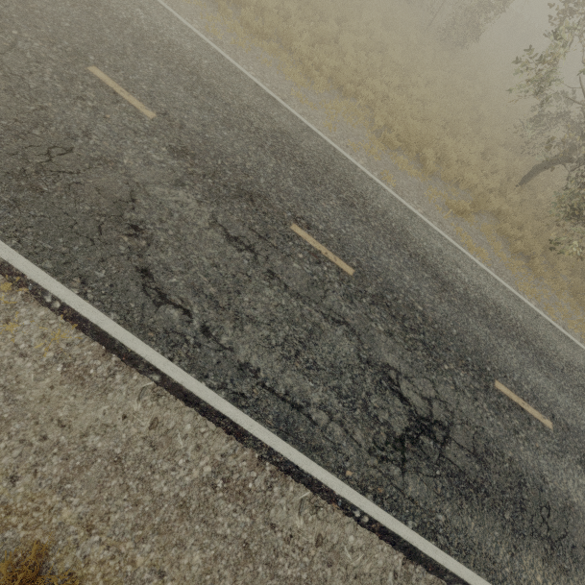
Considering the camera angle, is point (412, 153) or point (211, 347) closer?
point (211, 347)

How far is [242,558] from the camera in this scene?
3.95 m

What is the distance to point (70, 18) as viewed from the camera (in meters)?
6.49

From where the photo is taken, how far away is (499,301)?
8.41 metres

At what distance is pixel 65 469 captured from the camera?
3669mm

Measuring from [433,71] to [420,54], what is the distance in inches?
67.6

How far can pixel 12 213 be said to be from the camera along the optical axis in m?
4.48

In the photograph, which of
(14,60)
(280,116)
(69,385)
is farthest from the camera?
(280,116)

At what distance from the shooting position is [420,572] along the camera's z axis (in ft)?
15.4

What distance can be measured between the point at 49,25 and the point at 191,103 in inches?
113

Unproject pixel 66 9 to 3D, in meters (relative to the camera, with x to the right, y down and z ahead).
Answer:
(-4.73, -5.94, 6.57)

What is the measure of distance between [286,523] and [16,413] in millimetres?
3734

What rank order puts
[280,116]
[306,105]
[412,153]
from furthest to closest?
[412,153]
[306,105]
[280,116]

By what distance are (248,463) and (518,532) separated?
5.19 meters

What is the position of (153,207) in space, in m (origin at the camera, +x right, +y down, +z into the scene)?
(-2.40, -1.48, 5.36)

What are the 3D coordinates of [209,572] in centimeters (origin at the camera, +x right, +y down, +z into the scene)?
(-101, 344, 377)

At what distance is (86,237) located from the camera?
15.5ft

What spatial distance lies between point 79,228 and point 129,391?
2600 millimetres

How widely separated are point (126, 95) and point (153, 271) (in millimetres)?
3937

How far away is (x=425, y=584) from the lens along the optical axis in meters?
4.66

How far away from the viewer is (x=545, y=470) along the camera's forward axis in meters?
6.31

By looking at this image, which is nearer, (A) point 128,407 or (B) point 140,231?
(A) point 128,407

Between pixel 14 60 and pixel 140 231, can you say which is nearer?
pixel 140 231
